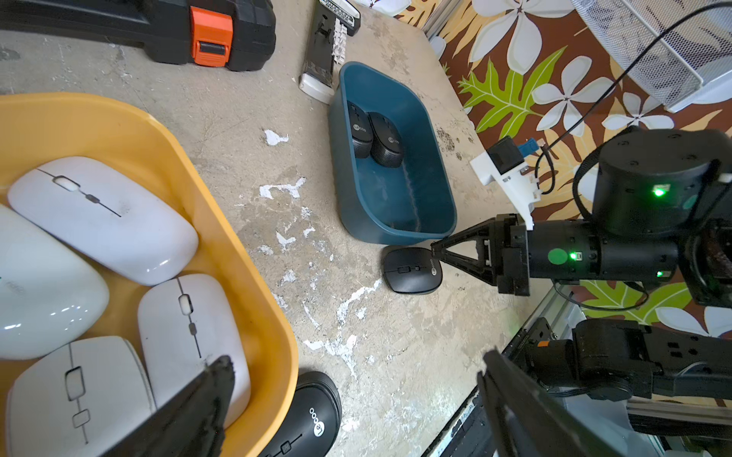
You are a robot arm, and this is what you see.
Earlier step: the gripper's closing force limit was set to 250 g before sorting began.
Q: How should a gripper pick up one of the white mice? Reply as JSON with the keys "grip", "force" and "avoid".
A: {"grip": "across the two long sides of the body", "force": "gentle but firm enough not to slip on the smooth shell", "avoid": "pressing the buttons or scroll wheel"}
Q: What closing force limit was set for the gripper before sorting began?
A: The gripper's closing force limit was set to 250 g.
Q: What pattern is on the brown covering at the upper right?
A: White flowers and green leaves.
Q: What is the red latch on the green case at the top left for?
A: The case is black and its latch is orange.
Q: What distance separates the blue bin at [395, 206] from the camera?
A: 15.5 inches
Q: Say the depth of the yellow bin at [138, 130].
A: 7.5 inches
